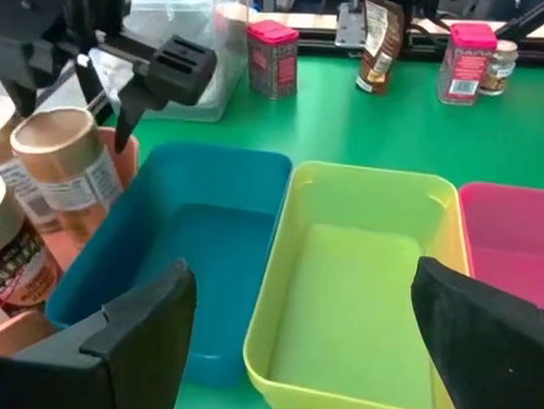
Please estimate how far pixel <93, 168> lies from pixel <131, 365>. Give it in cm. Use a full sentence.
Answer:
The 3D distance between pixel <93, 168> and pixel <131, 365> comes to 25.6 cm.
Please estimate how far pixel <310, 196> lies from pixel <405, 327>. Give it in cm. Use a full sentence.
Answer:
The 3D distance between pixel <310, 196> and pixel <405, 327> comes to 13.0 cm.
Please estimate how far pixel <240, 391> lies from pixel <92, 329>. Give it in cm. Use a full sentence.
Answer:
The 3D distance between pixel <240, 391> and pixel <92, 329> comes to 22.3 cm.
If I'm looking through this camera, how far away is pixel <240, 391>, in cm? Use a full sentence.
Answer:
The camera sees pixel <240, 391> at a depth of 26.2 cm.
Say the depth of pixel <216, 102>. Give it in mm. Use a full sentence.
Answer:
Pixel <216, 102> is at a depth of 485 mm.
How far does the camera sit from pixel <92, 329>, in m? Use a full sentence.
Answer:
The distance from the camera to pixel <92, 329> is 0.065 m.
